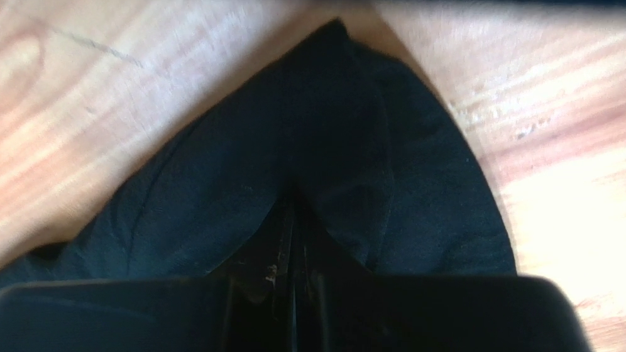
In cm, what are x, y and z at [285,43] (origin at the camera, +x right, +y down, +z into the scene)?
(-0.8, -3.6, 10.9)

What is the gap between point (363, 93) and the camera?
0.115 meters

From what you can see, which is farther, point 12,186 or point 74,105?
point 12,186

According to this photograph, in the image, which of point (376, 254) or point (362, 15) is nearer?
point (362, 15)

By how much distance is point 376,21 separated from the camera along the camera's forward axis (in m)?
0.103

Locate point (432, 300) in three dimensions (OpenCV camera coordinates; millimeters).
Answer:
(10, 10, 34)

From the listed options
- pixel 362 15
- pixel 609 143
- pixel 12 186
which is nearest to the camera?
pixel 362 15

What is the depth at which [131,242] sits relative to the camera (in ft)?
0.521

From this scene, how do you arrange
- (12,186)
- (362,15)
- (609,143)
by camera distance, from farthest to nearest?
(12,186), (609,143), (362,15)

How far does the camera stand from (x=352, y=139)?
126mm

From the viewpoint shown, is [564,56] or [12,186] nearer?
[564,56]

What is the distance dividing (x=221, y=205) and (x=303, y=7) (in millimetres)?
75

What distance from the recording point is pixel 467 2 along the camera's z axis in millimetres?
98

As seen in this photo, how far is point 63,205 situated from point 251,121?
97 mm

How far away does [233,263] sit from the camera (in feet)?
0.288

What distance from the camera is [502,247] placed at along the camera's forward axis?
15.6 centimetres

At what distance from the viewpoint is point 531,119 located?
120 mm

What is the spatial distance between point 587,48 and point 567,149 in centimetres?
3.4

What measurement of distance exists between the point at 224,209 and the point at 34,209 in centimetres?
8.8

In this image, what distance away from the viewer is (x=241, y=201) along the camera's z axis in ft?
0.472

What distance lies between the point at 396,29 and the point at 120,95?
3.36 inches

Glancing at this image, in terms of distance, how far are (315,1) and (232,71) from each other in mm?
32

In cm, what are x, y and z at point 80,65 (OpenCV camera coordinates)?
(-7.0, -3.3, 11.7)
